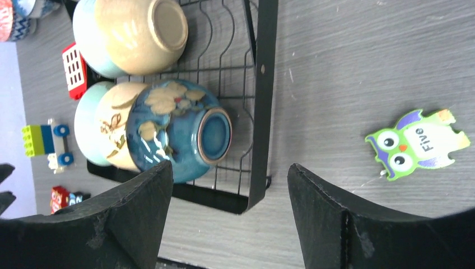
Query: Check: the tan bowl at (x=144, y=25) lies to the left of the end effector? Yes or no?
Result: Yes
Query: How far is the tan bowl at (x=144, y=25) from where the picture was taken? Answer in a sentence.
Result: The tan bowl at (x=144, y=25) sits about 26.4 centimetres away.
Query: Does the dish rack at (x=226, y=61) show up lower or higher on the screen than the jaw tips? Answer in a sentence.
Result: In the picture, the dish rack at (x=226, y=61) appears higher than the jaw tips.
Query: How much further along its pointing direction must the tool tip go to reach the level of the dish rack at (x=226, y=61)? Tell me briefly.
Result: 20.7 centimetres along the approach axis.
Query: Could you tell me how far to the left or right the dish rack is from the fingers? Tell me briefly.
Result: Something like 0.7 centimetres to the left.
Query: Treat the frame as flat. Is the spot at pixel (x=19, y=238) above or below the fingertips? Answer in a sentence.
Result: In the frame, the spot at pixel (x=19, y=238) is below the fingertips.
